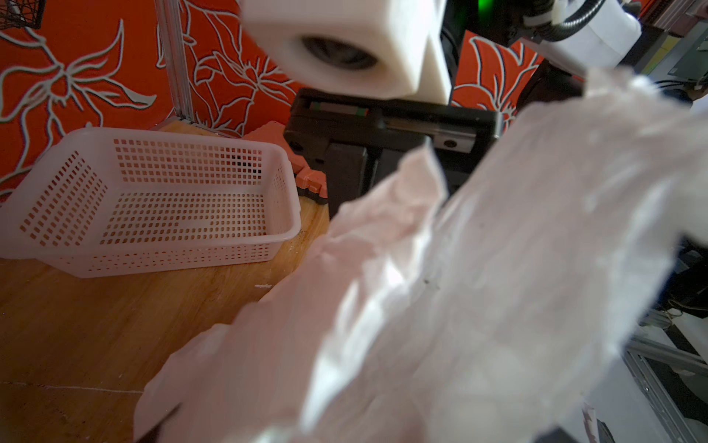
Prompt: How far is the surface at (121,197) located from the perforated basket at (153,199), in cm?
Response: 5.0 centimetres

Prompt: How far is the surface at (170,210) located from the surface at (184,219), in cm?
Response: 3.0 centimetres

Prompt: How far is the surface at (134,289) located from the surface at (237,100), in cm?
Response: 54.7 centimetres

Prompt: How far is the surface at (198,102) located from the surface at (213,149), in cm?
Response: 35.2 centimetres

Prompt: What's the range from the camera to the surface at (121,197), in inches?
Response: 18.4 inches

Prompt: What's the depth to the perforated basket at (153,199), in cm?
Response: 48.4 centimetres

